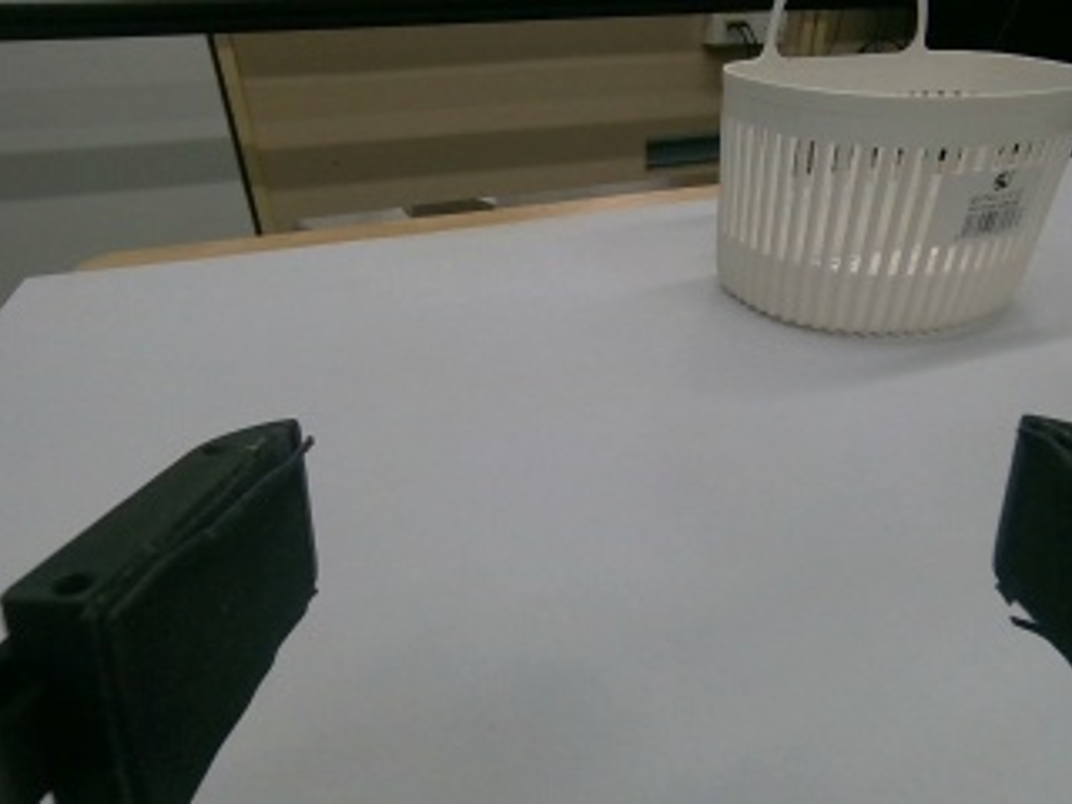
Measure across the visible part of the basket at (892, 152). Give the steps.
Actual size ~ 14.5 cm
Edges: (726, 111), (1038, 233)
Size in the image = sqrt((1038 - 726)**2 + (233 - 111)**2) = 335 px
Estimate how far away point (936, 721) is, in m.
0.163
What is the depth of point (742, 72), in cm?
33.3
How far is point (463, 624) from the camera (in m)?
0.188
